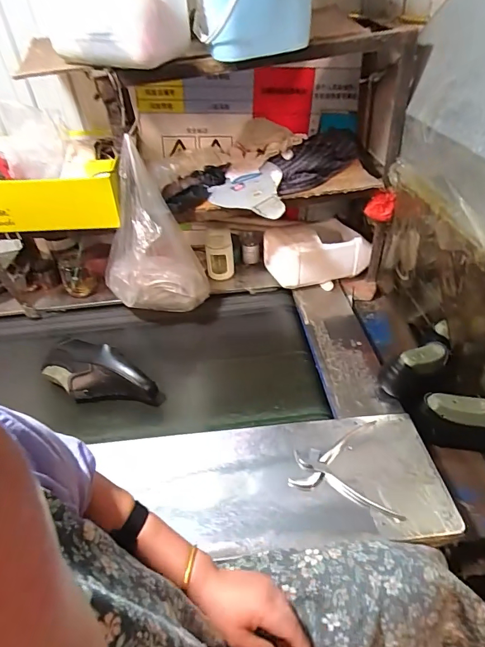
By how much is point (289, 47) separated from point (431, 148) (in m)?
0.326

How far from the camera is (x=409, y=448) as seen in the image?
73.5 cm

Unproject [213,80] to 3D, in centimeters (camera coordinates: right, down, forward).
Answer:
(-7.0, -58.3, 100.7)

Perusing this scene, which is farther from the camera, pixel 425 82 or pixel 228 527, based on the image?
pixel 425 82

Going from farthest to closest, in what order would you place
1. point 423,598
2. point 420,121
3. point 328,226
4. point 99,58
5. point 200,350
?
point 328,226, point 200,350, point 420,121, point 99,58, point 423,598

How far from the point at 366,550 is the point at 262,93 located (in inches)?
38.44

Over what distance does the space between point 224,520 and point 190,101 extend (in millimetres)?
943

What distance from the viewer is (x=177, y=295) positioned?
0.968 m

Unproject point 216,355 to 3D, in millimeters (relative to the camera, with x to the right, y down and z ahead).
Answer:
(-60, 74, 974)

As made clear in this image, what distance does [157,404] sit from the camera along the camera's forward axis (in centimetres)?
89.4

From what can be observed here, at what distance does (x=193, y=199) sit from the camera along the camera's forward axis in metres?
0.961

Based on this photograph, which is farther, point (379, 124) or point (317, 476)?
point (379, 124)

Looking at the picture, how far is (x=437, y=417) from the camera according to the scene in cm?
78.2

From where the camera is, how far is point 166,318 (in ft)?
3.622

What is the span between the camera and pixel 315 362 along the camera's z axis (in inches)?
36.19

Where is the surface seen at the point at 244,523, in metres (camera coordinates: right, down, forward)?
(0.003, 0.313, 0.656)

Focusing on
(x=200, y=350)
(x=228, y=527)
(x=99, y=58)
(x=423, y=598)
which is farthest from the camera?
(x=200, y=350)

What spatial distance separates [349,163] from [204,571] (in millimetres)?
932

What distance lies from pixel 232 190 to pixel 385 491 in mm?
702

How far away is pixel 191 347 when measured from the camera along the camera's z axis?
1023 mm

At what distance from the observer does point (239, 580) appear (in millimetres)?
514

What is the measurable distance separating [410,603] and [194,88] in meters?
1.113

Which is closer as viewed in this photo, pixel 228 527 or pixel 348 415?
pixel 228 527
